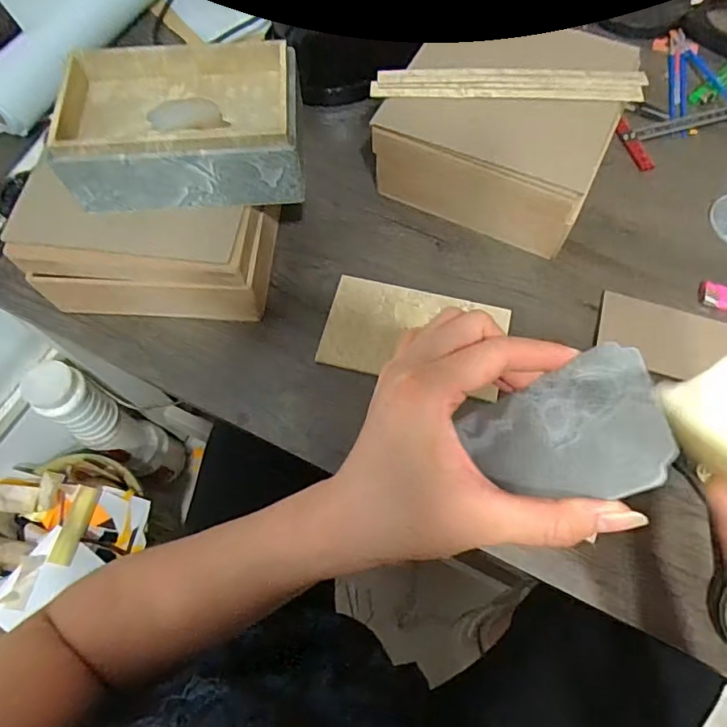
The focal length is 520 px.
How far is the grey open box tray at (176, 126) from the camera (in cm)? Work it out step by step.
Edges: (48, 133), (298, 121)
Physical span ≈ 19.8 cm
Span in pixels = √((298 − 48)² + (133 − 121)²) = 250 px
Depth = focal length × physical span / span in pixels = 520 × 19.8 / 250 = 41.2 cm
